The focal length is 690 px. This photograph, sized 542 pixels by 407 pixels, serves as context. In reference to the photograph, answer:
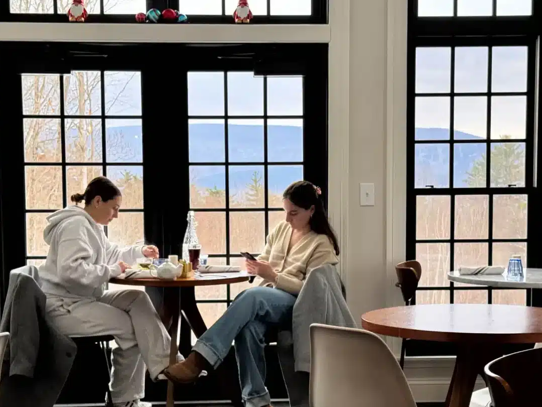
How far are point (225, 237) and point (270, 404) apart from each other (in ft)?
3.80

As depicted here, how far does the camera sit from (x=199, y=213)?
4.34 m

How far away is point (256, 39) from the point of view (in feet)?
13.9

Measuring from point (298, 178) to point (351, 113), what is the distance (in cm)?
52

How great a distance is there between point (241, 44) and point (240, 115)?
1.44 feet

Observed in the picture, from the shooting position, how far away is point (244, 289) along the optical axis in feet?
14.3

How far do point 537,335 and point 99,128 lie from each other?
2.88 m

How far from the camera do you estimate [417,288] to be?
4287 mm

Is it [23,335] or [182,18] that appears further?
[182,18]

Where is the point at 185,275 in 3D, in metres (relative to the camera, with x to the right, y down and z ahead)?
(-0.46, 0.38, 3.67)

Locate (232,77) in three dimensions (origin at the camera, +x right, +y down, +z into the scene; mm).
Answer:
(-245, -794, 4325)

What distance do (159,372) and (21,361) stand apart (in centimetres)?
74

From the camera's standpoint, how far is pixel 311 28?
4.22m

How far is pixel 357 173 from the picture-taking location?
168 inches

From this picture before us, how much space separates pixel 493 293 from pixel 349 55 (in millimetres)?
1804

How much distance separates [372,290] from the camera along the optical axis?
4284mm

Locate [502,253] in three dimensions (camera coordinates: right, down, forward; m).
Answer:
(1.49, 0.33, 4.41)

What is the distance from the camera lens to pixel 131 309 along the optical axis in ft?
12.4

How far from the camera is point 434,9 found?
4344mm

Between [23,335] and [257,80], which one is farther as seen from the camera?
[257,80]

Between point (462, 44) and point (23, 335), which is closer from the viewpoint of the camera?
point (23, 335)
